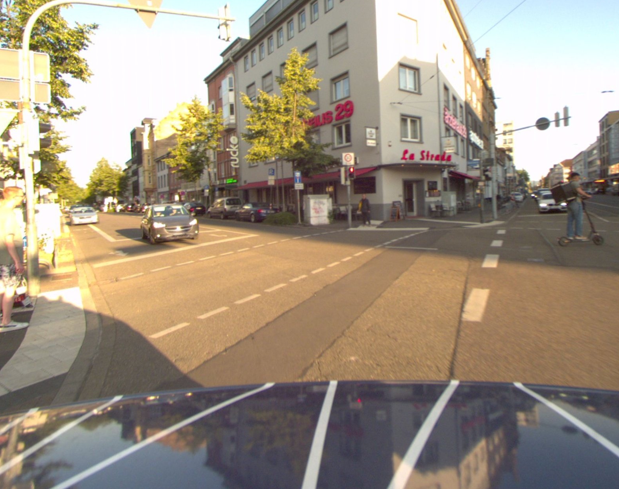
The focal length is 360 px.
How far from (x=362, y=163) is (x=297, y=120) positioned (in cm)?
495

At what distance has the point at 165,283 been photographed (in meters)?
7.87

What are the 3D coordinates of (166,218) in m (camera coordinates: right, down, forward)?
(-6.19, -1.21, 16.09)

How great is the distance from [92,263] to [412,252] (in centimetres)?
909

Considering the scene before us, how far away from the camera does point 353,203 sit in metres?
22.3

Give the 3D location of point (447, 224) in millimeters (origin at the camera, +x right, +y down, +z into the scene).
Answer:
(6957, -1006, 17514)

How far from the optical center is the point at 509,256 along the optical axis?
26.4 feet

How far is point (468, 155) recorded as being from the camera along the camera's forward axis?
3218cm

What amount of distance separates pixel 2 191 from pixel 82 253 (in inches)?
1523

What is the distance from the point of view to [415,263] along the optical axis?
308 inches

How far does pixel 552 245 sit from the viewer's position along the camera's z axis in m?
8.89

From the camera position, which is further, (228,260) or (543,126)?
(543,126)

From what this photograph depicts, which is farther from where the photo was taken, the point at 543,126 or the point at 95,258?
the point at 543,126

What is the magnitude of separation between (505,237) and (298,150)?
41.8 feet

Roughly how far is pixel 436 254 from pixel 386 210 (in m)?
11.8

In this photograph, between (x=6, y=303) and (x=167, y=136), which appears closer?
(x=6, y=303)

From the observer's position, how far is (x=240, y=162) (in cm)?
3631

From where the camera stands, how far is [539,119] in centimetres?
1846

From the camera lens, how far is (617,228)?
12.6 m

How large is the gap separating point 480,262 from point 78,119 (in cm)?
1280

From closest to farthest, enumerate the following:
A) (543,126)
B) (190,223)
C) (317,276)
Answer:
(317,276), (190,223), (543,126)

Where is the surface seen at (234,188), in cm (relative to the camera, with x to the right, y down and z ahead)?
(-763, -578, 3693)

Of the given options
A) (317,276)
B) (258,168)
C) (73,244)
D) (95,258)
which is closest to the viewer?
(317,276)
